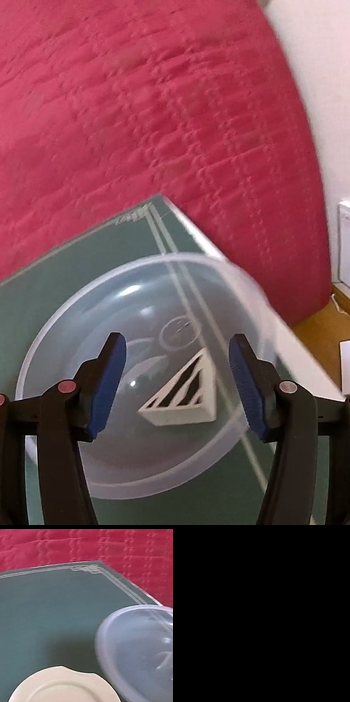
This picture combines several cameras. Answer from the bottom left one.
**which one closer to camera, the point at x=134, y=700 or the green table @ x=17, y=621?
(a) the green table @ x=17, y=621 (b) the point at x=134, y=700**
(b) the point at x=134, y=700

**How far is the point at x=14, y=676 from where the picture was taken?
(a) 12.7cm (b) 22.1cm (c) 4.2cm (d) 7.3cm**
(b) 22.1cm

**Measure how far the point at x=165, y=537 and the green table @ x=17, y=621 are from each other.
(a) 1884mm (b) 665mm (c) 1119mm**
(b) 665mm

